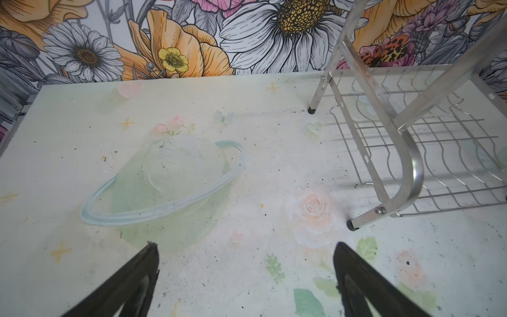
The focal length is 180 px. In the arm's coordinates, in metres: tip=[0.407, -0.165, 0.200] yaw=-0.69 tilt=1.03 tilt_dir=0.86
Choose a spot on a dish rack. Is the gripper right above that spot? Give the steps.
Dish rack: at (408, 154)
Where the gripper would land: (239, 266)
Offset right in the image: about 0.167 m
Offset up in the image: about 0.086 m
Image right, in the arm's axes = (cos(yaw), sin(yaw)) = (cos(-0.69), sin(-0.69)) = (0.771, -0.637)
Image up, in the arm's axes = (-sin(yaw), cos(yaw)) = (0.637, 0.771)
Move = offset right * image right + offset up * image up = 0.167 * (0.771, -0.637) + 0.086 * (0.637, 0.771) = (0.184, -0.040) m
Goal = tip + move = (0.407, -0.165) + (0.184, -0.040) = (0.591, -0.205) m
Distance to move = sqrt(0.184^2 + (-0.040)^2) = 0.188 m
Lined up (within 0.02 m)? 0.188 >= 0.02, so no
